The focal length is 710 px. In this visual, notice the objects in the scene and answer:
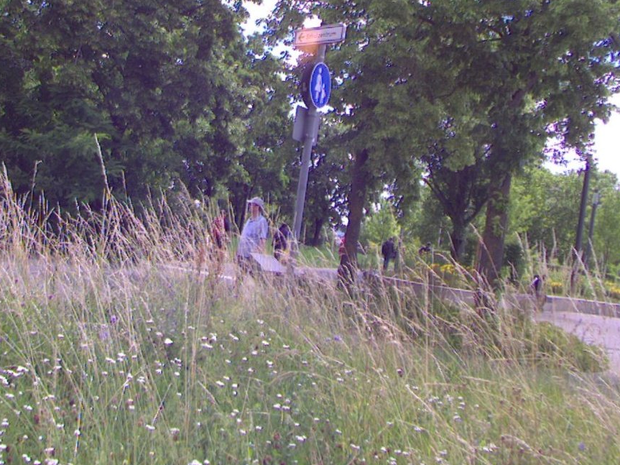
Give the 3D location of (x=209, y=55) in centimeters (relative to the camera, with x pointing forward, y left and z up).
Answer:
(1922, 279, 470)

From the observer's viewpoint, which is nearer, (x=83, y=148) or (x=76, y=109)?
(x=83, y=148)

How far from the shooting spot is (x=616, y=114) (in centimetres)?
1380

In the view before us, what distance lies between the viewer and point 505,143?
1219 centimetres

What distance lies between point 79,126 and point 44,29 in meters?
2.40

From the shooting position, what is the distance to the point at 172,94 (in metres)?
17.8

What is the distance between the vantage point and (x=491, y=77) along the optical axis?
38.6ft

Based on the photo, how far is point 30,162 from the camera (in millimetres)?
18244

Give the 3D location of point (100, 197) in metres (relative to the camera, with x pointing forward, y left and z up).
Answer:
(16.01, 4.87, 0.78)

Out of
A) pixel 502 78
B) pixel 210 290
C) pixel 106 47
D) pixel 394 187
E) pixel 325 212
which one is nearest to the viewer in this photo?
pixel 210 290

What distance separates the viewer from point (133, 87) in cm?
1772

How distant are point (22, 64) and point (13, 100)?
3.61 feet

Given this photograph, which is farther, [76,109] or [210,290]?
[76,109]

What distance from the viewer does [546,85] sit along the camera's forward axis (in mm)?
13425

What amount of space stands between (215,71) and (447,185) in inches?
509

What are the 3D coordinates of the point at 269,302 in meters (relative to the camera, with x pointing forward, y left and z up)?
(5.64, 0.34, -0.54)

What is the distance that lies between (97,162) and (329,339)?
12.0 m

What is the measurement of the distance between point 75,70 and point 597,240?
1457 inches

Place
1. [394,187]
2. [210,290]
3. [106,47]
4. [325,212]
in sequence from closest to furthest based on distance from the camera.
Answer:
[210,290] < [106,47] < [394,187] < [325,212]

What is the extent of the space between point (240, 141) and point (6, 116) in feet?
19.8

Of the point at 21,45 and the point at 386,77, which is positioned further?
the point at 21,45

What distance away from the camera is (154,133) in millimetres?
17616

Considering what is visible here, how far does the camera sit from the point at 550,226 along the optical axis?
74151 mm
